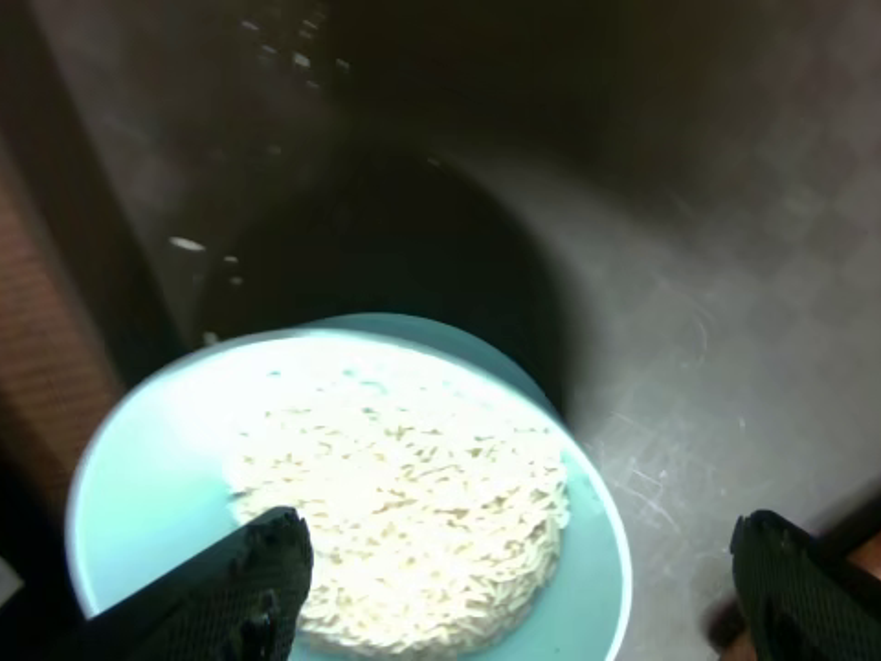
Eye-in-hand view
jaw tip to the light blue cup located at (151, 494) distance ... 9.5 centimeters
